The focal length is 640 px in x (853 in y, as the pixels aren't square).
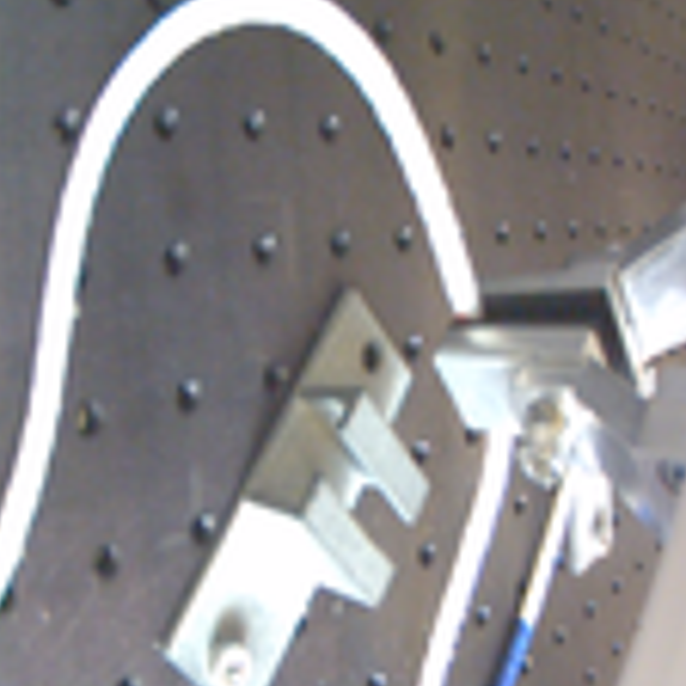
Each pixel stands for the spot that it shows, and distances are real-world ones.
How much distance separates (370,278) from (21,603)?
0.110 meters

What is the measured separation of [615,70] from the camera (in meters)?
0.279

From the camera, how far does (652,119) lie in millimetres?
303

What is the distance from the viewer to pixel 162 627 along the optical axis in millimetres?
139

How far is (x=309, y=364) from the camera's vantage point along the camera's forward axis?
0.535ft

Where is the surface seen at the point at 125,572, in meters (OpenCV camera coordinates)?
(-0.048, 0.038, 0.134)

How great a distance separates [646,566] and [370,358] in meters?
0.193

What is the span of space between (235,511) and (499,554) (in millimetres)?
104

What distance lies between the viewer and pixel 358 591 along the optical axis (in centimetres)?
14.4

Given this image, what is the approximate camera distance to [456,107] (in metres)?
0.205

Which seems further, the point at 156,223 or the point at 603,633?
the point at 603,633

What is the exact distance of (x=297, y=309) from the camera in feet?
0.539

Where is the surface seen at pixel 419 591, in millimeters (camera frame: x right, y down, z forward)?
(23, 56, 189)

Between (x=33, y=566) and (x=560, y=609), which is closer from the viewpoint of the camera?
(x=33, y=566)

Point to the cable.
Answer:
(131, 94)

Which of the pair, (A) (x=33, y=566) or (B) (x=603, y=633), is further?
(B) (x=603, y=633)

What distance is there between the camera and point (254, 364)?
0.512 ft
